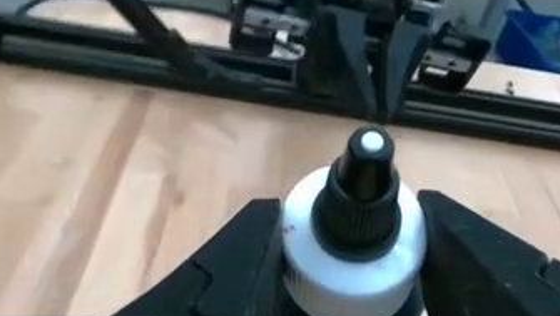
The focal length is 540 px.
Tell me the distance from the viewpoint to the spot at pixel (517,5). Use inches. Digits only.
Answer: 108.8
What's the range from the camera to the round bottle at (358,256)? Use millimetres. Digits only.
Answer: 89
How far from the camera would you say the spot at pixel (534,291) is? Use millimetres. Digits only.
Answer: 65
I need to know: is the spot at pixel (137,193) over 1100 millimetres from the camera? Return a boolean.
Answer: false
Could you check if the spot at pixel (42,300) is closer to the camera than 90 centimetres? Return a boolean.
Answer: true
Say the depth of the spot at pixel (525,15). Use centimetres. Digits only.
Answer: 248.8
